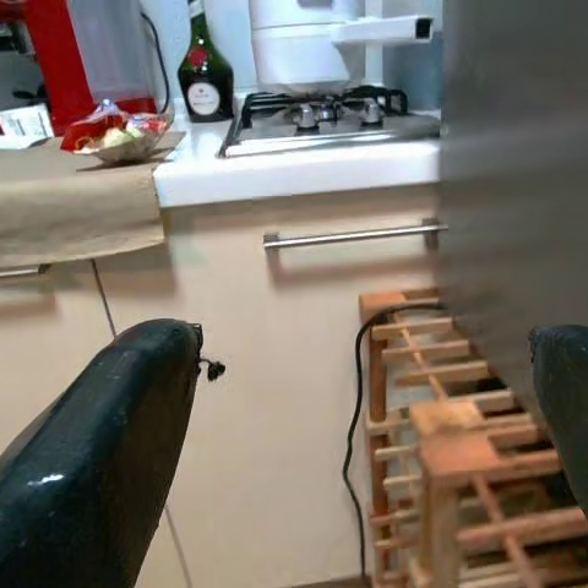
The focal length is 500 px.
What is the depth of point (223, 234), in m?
0.534
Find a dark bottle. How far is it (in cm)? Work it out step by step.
Pixel: (203, 72)
Opposite edges: (183, 61), (227, 61)
Size in pixels = 227 - 183 = 44 px
Actual size ~ 7.6 cm
Distance from the camera = focal length * actual size / size in pixels = 500 * 7.6 / 44 = 86.4 cm
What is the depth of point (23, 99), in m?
0.880
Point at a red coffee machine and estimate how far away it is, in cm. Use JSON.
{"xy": [87, 43], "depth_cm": 74.3}
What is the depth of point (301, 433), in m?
0.656
